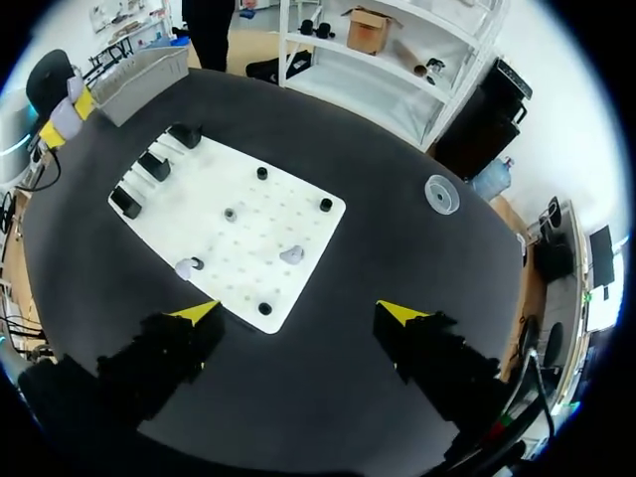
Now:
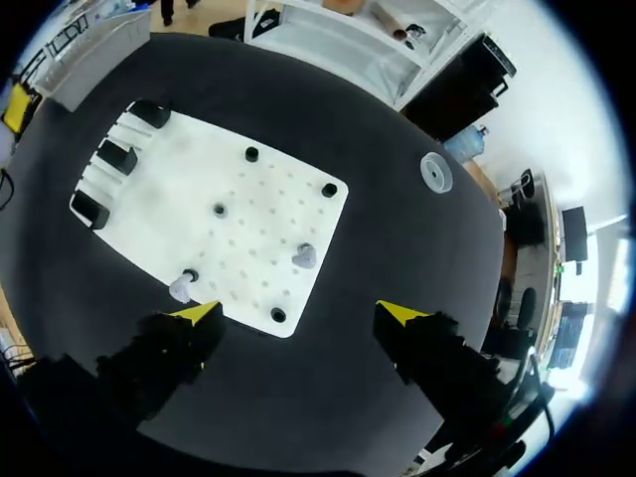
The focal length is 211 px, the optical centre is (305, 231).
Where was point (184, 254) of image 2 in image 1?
[195, 247]
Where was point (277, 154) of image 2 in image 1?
[283, 174]
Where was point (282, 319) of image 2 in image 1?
[268, 312]
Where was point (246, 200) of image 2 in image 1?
[253, 209]
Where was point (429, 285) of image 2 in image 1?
[432, 305]
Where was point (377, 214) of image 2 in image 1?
[374, 229]
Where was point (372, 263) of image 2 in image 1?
[366, 275]
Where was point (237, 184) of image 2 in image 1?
[246, 196]
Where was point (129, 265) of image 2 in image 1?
[149, 252]
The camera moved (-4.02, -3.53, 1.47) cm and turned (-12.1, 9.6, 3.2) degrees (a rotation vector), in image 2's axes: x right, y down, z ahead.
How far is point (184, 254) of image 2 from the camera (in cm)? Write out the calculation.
Match in image 1: (195, 247)
Lens distortion: too large to triangulate
Depth ≈ 15.9 cm
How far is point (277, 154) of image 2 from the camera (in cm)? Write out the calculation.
Match in image 1: (283, 174)
Lens distortion: small
Corrected for the turn = (283, 174) rotated by (12.1, -9.6, -3.2) degrees = (238, 122)
Shift in x = 238 - 277 = -39 px
Pixels from centre = 238 - 305 = -67 px
Depth = (focal length * move right - pixels from centre * move ahead) / shift = (211 * (-4.02) - (-67) * 1.47) / (-39) = (-848.22 - (-98.49)) / (-39) = -749.73 / (-39) = 19.2 cm
